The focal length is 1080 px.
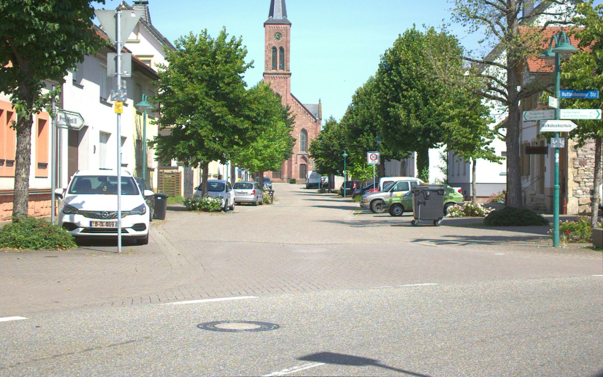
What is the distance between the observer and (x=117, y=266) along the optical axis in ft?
53.9

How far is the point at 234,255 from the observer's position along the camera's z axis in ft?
62.3

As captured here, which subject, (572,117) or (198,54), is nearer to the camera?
(572,117)

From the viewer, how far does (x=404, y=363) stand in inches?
332

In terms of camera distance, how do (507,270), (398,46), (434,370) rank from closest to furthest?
(434,370) < (507,270) < (398,46)

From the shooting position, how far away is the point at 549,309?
469 inches

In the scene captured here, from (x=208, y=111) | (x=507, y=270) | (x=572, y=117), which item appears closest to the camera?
(x=507, y=270)

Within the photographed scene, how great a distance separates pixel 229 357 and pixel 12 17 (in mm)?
12036

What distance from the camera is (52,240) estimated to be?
19183mm

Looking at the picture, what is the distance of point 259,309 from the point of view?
1139cm

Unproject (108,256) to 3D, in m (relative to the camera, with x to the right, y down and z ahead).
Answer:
(-3.26, 1.21, 18.32)

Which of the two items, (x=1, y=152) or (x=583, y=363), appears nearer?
(x=583, y=363)

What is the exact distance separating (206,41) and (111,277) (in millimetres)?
37833

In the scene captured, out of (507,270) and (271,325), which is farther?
(507,270)

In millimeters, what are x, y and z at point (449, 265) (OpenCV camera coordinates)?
(2388, 1284, 17176)

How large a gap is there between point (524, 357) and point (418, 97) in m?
48.2

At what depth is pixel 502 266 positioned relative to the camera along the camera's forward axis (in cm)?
1719

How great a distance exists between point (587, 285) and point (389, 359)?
6.76 m

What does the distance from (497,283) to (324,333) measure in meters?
5.36

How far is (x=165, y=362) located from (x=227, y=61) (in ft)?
142

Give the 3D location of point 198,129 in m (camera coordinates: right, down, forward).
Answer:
(-4.62, -2.53, 49.43)

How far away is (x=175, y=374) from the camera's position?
25.9 ft

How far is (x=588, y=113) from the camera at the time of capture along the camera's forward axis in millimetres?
21831
